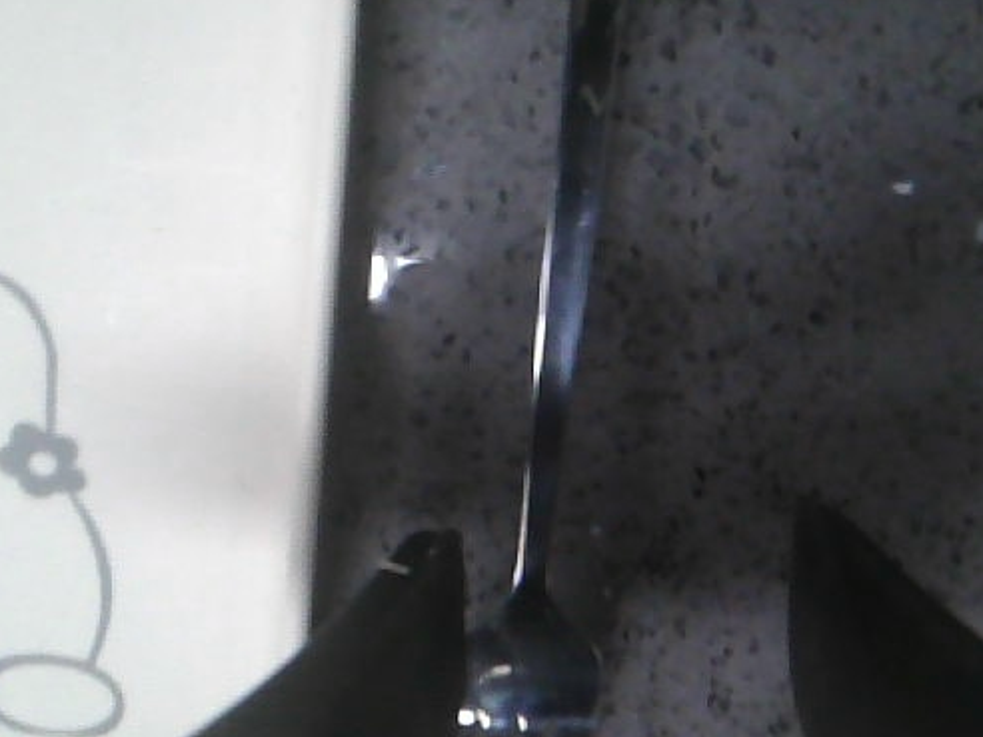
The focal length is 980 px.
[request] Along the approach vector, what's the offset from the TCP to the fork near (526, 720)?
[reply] around 22 millimeters
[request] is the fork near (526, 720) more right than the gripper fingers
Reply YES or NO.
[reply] NO
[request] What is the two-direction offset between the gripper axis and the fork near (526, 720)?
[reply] left 17 millimeters, down 37 millimeters
